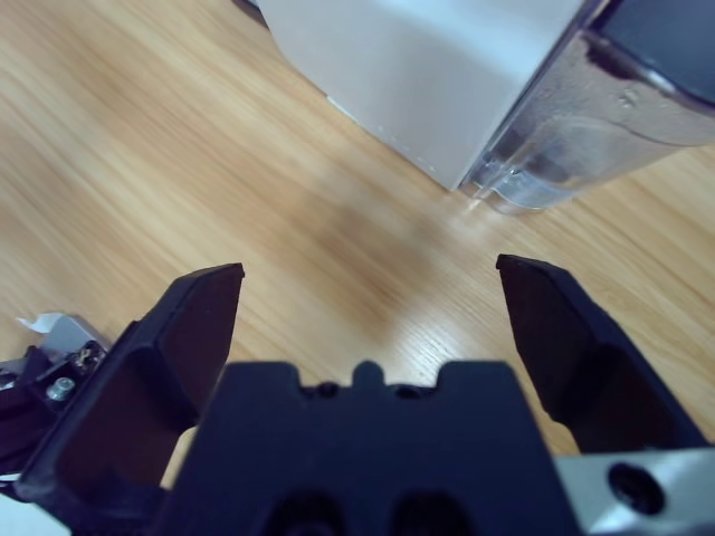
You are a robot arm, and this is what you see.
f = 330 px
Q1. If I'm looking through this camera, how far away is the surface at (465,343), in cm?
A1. That's 25.7 cm.

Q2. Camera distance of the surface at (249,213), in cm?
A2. That's 26.9 cm.

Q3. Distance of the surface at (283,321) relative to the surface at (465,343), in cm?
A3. roughly 14.5 cm

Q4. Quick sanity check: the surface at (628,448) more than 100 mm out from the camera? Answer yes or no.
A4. no

